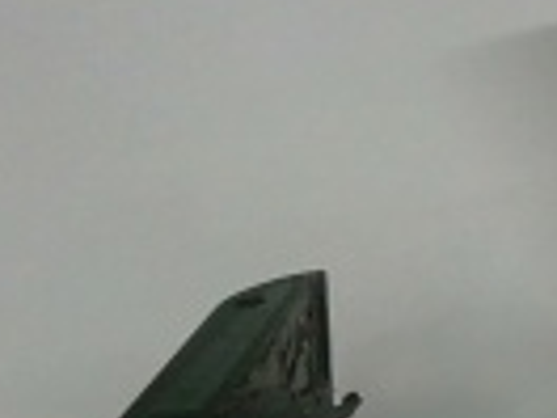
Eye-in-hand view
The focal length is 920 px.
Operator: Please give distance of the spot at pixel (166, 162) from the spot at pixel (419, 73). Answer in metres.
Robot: About 0.052 metres, straight-line.
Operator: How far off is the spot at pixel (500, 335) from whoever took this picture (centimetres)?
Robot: Roughly 14.7 centimetres from the viewpoint.
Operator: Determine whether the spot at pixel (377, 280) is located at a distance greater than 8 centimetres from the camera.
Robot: Yes.
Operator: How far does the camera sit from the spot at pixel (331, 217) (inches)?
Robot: 6.5 inches, roughly.
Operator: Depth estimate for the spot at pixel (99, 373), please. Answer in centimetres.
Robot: Maybe 15.2 centimetres.
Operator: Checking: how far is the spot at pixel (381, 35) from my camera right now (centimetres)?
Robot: That's 19.3 centimetres.
